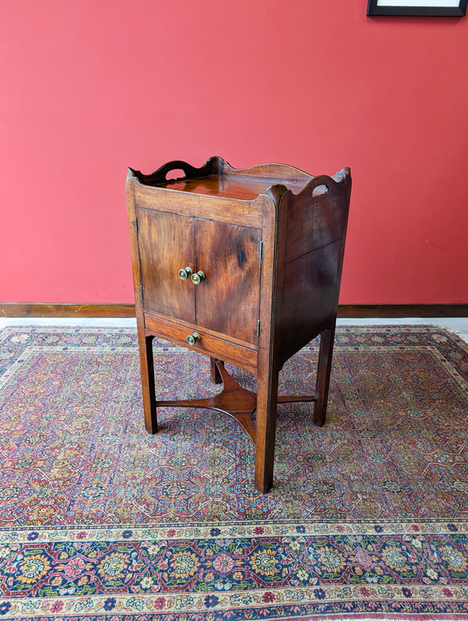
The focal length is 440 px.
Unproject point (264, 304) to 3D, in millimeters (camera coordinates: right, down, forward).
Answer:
(95, -19, 1361)

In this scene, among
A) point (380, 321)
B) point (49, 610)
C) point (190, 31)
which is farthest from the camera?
point (380, 321)

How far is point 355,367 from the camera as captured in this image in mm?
2442

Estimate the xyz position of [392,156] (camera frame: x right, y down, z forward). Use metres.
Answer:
(0.95, -0.92, 2.66)

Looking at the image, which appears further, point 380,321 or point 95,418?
point 380,321

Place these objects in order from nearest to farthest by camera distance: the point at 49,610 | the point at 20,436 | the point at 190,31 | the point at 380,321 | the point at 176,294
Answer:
the point at 49,610, the point at 176,294, the point at 20,436, the point at 190,31, the point at 380,321

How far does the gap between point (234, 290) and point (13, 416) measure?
1.29m

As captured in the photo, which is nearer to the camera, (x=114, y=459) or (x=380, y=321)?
(x=114, y=459)

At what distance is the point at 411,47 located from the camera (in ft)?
8.07

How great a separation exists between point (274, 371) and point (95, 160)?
1898 mm

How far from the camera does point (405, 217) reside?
278 cm

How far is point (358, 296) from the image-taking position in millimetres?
2972

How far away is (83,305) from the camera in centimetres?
297

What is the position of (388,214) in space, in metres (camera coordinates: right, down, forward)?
(0.96, -0.60, 2.77)

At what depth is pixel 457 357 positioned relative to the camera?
2549 millimetres

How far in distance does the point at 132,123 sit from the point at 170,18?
22.7 inches

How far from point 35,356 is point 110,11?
1924 mm

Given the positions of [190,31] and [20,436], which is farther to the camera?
[190,31]

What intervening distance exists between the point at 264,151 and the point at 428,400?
1.66 metres

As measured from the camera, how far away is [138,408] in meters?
2.10

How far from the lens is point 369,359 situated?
8.28 ft

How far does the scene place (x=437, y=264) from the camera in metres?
2.90

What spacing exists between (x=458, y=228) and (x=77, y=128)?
241cm
